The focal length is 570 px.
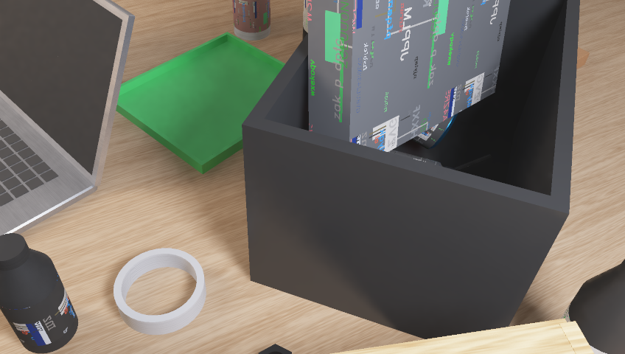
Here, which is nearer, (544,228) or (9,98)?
(544,228)

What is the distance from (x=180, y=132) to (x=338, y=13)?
37.0 centimetres

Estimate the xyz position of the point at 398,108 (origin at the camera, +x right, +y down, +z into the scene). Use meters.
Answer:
(0.087, -0.070, 0.582)

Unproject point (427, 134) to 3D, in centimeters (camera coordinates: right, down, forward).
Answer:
(14.2, -5.2, 70.5)

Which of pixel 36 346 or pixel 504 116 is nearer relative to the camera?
pixel 36 346

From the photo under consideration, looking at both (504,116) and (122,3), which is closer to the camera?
(504,116)

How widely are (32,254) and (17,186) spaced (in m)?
0.231

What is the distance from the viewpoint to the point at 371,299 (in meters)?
0.570

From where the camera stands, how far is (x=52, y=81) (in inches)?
28.40

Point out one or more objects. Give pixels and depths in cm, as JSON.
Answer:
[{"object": "tray", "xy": [200, 99], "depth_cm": 84.4}, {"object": "bottle", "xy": [34, 297], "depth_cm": 49.7}]

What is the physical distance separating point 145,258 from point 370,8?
13.64 inches

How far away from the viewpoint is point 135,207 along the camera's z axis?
0.692 meters

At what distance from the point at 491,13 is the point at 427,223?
1.013 ft

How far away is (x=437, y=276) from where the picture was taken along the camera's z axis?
0.511 meters

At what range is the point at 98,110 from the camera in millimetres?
669

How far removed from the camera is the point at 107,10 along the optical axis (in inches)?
24.81

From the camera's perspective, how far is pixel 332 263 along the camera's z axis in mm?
553

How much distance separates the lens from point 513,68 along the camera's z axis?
2.469 ft
